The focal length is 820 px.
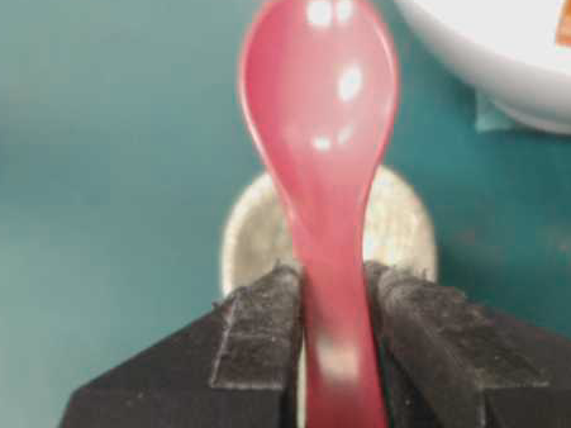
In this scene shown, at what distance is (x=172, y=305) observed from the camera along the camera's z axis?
0.868 feet

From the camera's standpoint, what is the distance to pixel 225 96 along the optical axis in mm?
318

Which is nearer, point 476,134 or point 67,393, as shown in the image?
point 67,393

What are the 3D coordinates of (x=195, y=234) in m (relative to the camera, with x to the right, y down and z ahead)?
(-0.031, 0.007, 0.281)

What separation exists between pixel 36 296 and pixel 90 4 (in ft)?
0.467

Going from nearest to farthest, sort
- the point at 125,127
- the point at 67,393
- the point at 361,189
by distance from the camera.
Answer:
the point at 361,189 → the point at 67,393 → the point at 125,127

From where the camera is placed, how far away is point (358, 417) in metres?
0.142

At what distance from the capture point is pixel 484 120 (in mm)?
305

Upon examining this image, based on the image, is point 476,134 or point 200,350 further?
point 476,134

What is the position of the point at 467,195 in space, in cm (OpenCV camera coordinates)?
(6.3, -0.6, 28.7)

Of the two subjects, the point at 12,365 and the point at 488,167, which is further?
the point at 488,167

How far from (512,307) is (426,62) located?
4.35 inches

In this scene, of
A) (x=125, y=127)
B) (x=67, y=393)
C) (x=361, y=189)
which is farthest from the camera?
(x=125, y=127)

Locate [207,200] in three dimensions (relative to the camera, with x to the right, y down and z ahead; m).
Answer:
(-0.028, -0.005, 0.289)

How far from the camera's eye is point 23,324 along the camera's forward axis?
0.262 meters

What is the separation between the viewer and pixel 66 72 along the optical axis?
32.8 centimetres

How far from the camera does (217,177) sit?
295 mm

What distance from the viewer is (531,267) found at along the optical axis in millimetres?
270

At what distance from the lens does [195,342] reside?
104 millimetres

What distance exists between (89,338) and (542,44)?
196 millimetres

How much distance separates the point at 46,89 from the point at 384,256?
0.154m

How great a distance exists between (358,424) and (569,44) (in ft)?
0.692

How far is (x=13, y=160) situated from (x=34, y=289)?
0.189 feet
